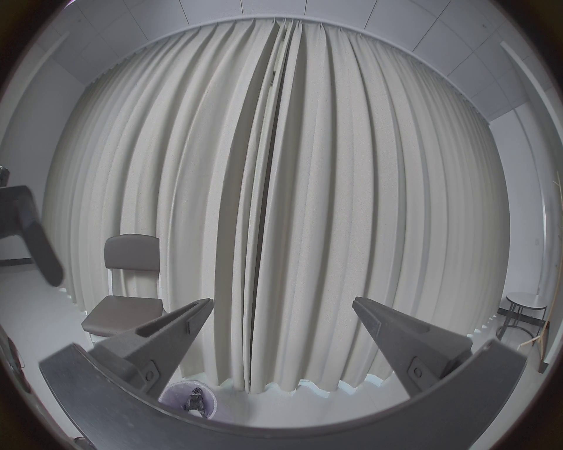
Query: What's the camera depth reading for the spot at [160, 159]? I need it in inches. Digits only.
Result: 28.3
Query: Quick one: depth of the spot at [179, 118]? I need it in inches. Digits only.
Result: 25.4
Query: What's the camera's distance to the spot at [308, 123]? I need it in inches. Digits only.
Result: 25.4
